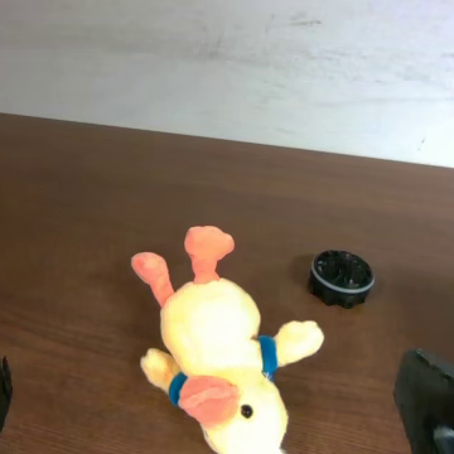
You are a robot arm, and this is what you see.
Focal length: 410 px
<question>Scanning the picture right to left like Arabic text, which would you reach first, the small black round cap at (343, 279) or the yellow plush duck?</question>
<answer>the small black round cap</answer>
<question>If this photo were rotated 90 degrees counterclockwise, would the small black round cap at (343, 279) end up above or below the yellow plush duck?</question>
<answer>above</answer>
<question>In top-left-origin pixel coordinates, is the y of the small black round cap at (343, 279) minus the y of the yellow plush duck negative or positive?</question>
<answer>negative</answer>
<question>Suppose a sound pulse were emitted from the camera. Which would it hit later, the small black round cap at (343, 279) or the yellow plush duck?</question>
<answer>the small black round cap</answer>
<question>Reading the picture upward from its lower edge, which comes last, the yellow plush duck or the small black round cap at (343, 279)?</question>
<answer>the small black round cap</answer>
